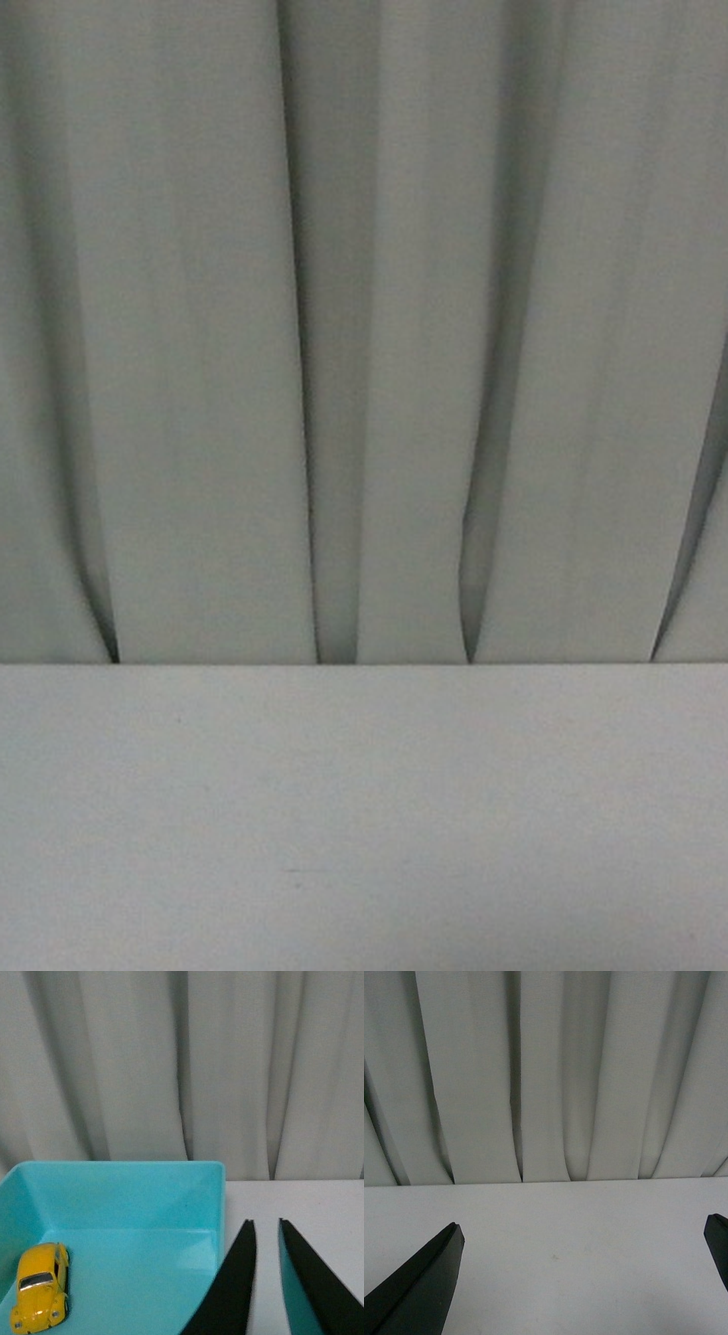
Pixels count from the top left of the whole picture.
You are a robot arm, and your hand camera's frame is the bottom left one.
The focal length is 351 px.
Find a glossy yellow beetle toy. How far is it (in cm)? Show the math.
Pixel: (39, 1286)
Edges: (37, 1332), (41, 1244)
Apparent span = √((41 - 37)² + (1332 - 1244)²) = 88 px
Actual span ≈ 8.9 cm
Distance = focal length × actual span / apparent span = 351 × 8.9 / 88 = 35.5 cm
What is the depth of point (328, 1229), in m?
0.461
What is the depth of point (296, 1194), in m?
0.522
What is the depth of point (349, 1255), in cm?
42.6
